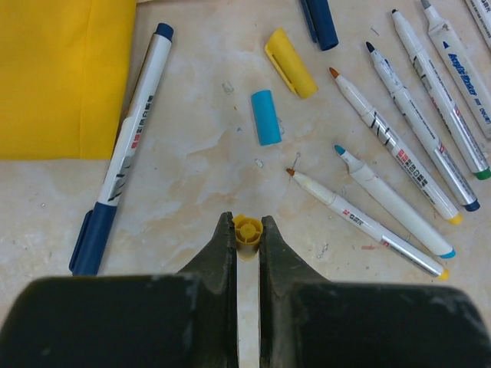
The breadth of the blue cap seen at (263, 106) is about 1.2 cm.
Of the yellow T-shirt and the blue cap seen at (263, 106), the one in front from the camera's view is the yellow T-shirt.
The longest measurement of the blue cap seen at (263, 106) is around 3.0 cm.
